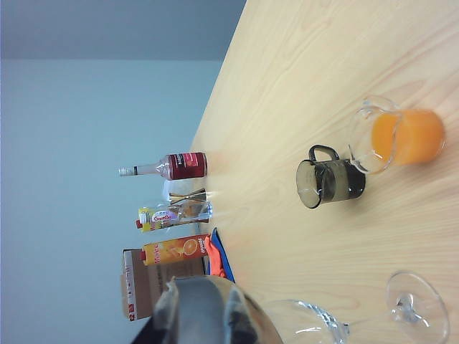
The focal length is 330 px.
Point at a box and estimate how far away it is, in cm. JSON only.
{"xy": [144, 282], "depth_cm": 125.1}
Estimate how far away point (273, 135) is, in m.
0.607
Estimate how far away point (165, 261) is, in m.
1.170
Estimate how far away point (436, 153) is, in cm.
28.9
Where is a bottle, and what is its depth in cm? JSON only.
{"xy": [183, 165], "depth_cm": 111.2}
